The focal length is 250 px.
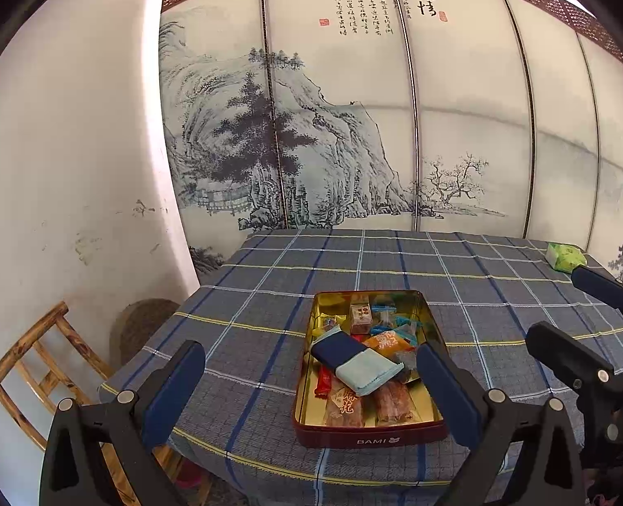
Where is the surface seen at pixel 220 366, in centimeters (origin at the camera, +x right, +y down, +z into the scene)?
(-13.4, 16.5, 32.7)

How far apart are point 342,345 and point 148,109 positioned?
3.859ft

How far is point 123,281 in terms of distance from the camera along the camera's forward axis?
789mm

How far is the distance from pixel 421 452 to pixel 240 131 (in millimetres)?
1003

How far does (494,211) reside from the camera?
0.781 metres

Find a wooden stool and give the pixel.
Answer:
(34, 371)

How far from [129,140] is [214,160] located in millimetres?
401

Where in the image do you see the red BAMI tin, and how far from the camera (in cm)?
(369,439), 19.1 cm

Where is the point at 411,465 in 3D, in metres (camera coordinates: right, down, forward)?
(0.103, 0.212, 0.171)

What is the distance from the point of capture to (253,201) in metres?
0.951

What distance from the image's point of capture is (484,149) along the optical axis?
27.87 inches

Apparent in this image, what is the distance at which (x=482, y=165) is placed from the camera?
0.735 m

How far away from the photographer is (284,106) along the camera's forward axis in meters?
0.782

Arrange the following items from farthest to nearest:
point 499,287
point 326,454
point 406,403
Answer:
point 499,287
point 406,403
point 326,454

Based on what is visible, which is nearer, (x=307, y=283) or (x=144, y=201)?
(x=307, y=283)

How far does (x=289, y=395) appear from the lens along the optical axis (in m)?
0.279

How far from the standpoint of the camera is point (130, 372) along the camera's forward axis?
301 mm

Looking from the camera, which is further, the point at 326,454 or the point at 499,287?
the point at 499,287

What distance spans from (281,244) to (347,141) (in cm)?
42.8

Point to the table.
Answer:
(271, 277)
